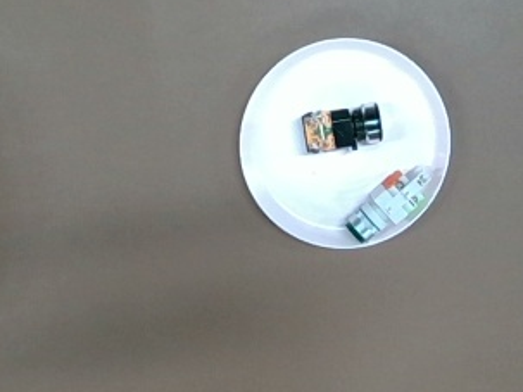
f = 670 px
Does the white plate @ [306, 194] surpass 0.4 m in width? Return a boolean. False
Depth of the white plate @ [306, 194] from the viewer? The depth is 61.1 cm.
